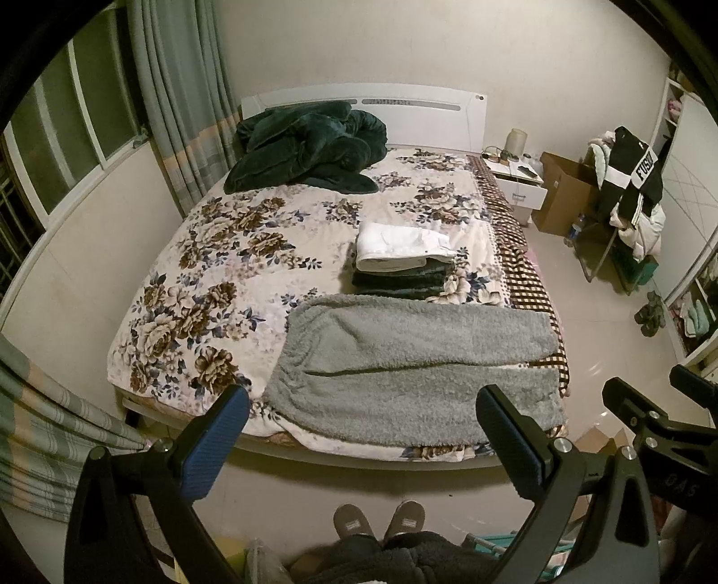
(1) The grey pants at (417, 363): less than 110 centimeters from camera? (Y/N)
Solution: Y
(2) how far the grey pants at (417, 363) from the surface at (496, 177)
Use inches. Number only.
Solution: 59.7
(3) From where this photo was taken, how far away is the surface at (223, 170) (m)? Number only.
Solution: 1.697
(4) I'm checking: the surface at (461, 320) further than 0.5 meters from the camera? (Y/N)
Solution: Y
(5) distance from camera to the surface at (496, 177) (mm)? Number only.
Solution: 1561
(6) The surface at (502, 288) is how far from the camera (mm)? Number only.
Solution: 896
